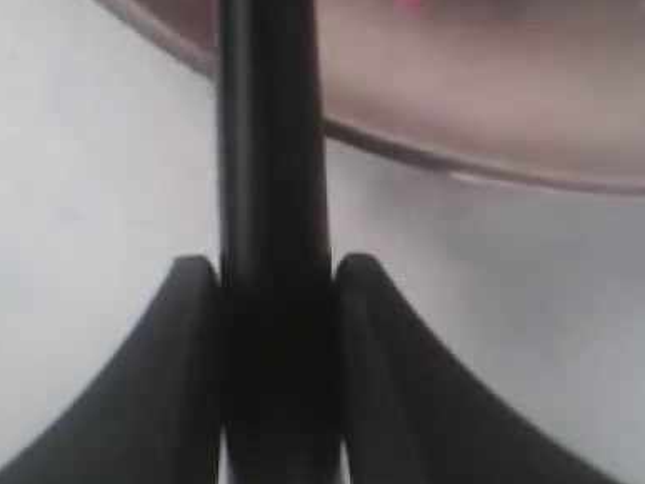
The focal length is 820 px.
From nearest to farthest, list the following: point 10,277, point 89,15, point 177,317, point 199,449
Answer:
point 199,449 < point 177,317 < point 89,15 < point 10,277

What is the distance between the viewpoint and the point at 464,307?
149 millimetres

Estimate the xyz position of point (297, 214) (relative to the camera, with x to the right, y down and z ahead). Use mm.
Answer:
(-3, -4, 108)

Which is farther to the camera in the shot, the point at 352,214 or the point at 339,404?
the point at 352,214

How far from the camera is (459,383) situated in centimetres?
8.9

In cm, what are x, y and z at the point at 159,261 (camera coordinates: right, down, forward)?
(-3.1, 0.4, 15.4)

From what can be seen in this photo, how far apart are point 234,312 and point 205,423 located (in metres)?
0.020

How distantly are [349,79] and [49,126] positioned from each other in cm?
5.8

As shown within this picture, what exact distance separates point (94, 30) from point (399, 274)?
0.225 ft

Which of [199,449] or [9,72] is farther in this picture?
[9,72]

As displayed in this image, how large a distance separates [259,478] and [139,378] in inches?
1.09

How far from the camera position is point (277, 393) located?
0.356 ft

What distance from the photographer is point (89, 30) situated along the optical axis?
0.452 ft

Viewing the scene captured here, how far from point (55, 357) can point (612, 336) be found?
10.4 centimetres

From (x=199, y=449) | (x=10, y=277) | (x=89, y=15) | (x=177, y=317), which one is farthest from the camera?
(x=10, y=277)

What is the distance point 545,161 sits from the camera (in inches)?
4.82

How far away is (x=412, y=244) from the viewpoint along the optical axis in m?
0.146

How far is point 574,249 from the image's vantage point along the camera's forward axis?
0.142 metres

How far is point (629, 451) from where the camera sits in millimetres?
156

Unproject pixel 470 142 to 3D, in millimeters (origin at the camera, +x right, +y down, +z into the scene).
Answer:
(22, -15, 124)

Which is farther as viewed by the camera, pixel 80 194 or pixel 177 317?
pixel 80 194

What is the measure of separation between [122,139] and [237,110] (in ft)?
0.148

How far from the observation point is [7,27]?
0.140 m
